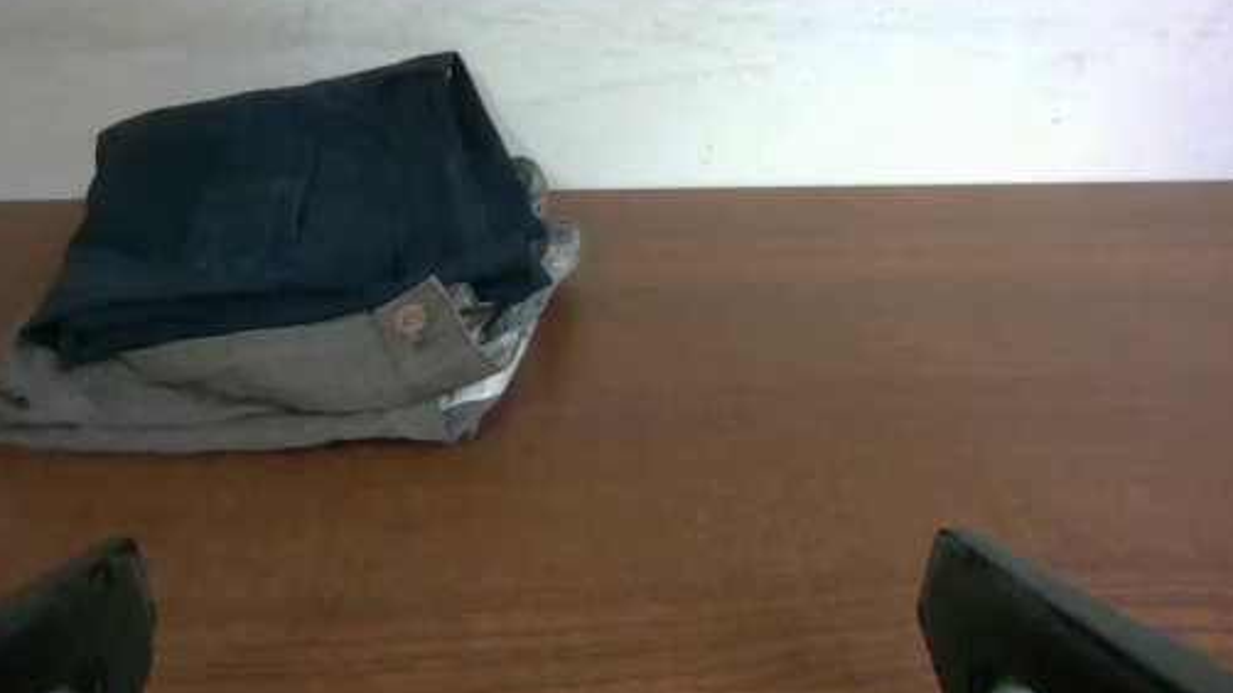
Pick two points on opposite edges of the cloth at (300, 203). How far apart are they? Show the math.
True size ≈ 24.2 cm
Endpoints: (76, 234), (517, 175)
Apparent size = √((517 − 76)² + (234 − 175)²) = 445 px
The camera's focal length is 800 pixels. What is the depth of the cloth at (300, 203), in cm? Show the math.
Depth = focal length × true size / apparent size = 800 × 24.2 / 445 = 43.5 cm
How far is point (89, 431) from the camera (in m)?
0.361
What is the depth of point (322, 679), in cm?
27.0
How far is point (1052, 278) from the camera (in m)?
0.500
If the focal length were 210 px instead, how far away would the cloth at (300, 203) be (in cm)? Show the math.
Depth = focal length × true size / apparent size = 210 × 24.2 / 445 = 11.4 cm
